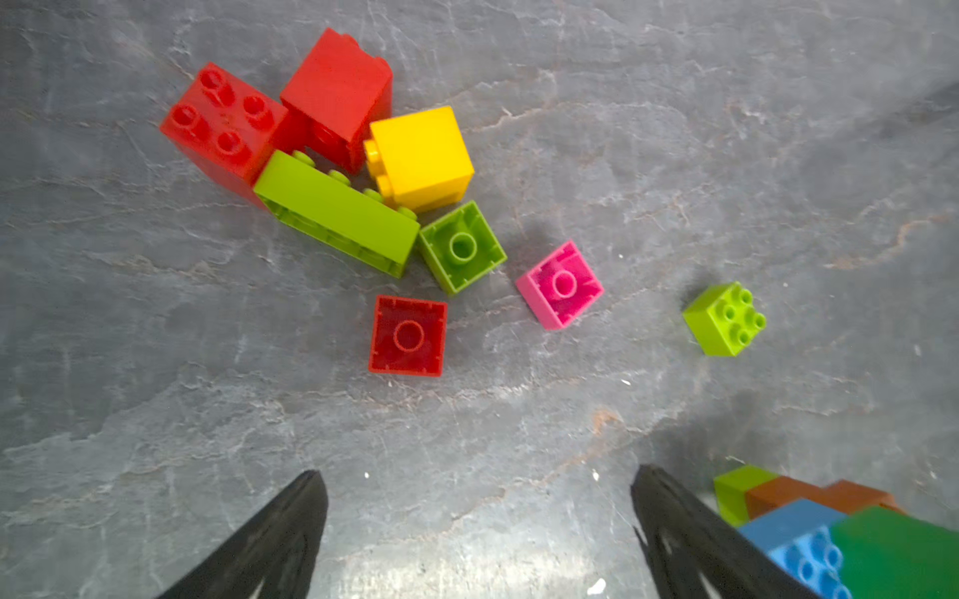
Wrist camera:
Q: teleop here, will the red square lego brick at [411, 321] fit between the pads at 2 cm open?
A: No
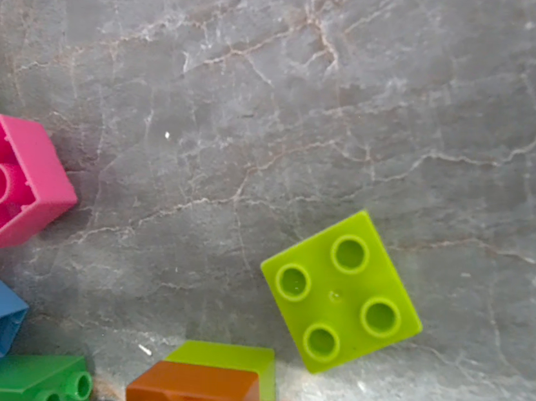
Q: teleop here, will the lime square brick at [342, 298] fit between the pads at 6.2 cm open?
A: Yes
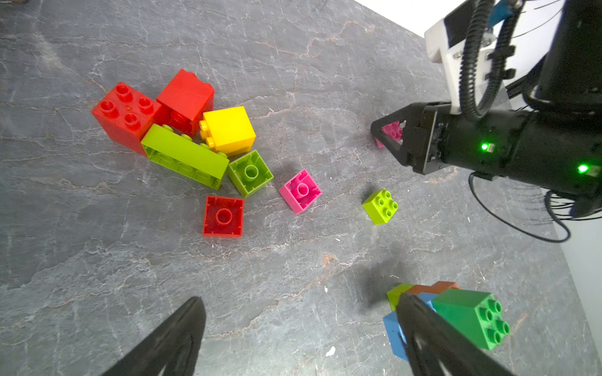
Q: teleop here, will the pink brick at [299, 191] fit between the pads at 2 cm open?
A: No
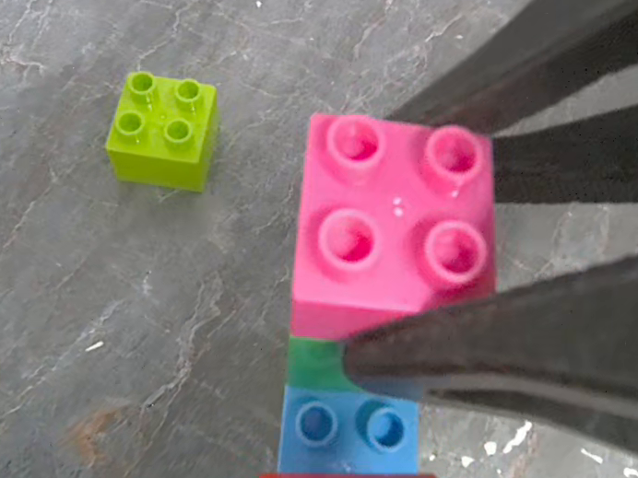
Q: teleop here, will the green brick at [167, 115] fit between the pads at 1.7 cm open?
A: No
